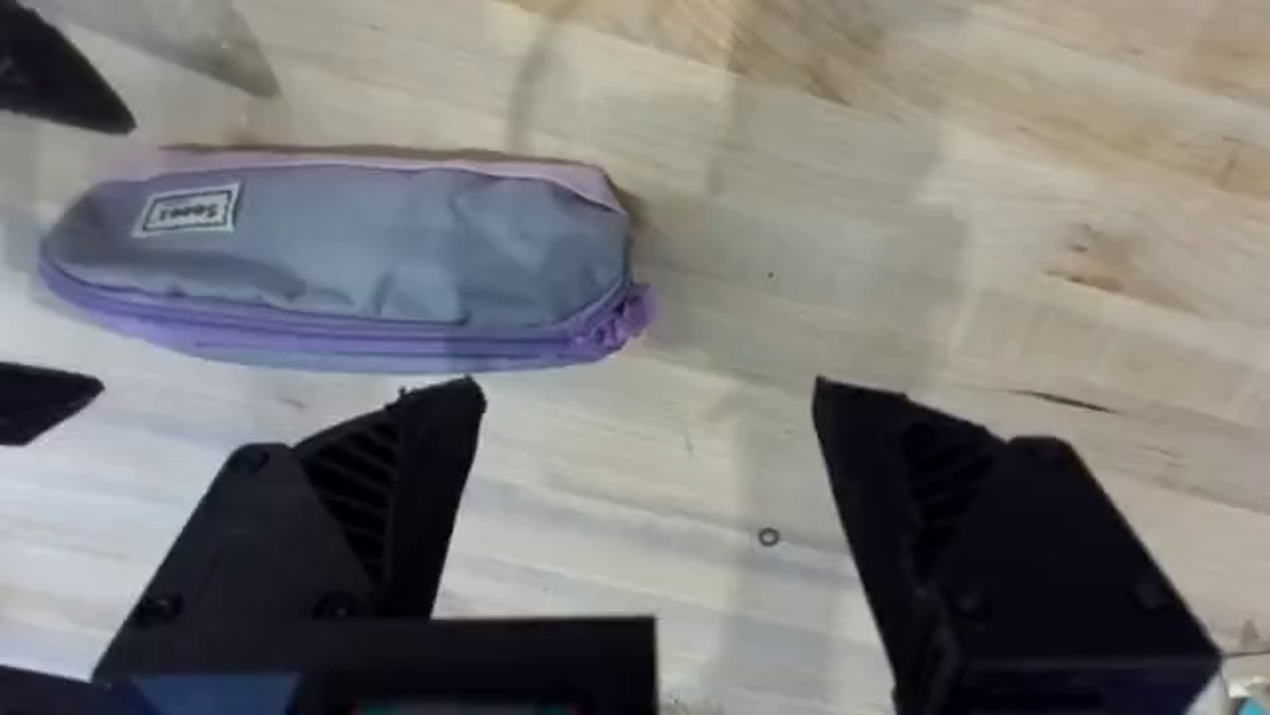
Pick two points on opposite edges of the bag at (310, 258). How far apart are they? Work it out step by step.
True size ≈ 21.6 cm
Edge pixels: (38, 253), (629, 265)
Size in pixels = √((629 − 38)² + (265 − 253)²) = 591 px
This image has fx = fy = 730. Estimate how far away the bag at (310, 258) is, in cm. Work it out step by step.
Distance = focal length × true size / size in pixels = 730 × 21.6 / 591 = 26.7 cm
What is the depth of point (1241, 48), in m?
0.296
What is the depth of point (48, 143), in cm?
32.2
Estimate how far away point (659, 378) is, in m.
0.363
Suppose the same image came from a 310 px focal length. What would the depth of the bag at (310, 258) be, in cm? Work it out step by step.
Distance = focal length × true size / size in pixels = 310 × 21.6 / 591 = 11.3 cm
